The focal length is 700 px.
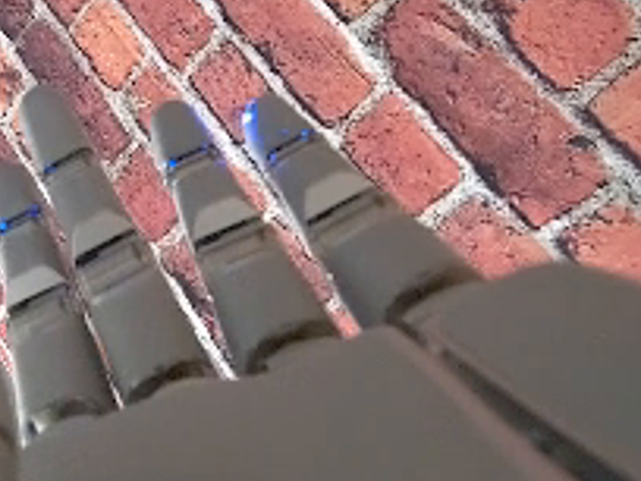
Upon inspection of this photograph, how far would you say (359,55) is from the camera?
63.2 centimetres

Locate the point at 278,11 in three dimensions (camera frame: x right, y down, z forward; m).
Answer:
(-0.040, -0.187, 0.648)

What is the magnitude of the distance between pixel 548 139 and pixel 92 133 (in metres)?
0.411

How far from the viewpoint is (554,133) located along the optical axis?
1.947 feet

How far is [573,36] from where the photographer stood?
582 millimetres

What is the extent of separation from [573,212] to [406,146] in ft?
0.387

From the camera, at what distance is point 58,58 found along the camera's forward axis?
0.739 metres

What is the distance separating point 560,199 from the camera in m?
0.598

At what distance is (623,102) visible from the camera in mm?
578

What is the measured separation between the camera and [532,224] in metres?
0.606

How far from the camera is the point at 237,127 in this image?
0.674 m

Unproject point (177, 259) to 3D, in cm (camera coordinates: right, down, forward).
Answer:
(-14.2, 1.8, 71.6)

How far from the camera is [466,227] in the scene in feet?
2.038

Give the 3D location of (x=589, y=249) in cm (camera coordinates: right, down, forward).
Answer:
(17.0, 0.5, 59.7)
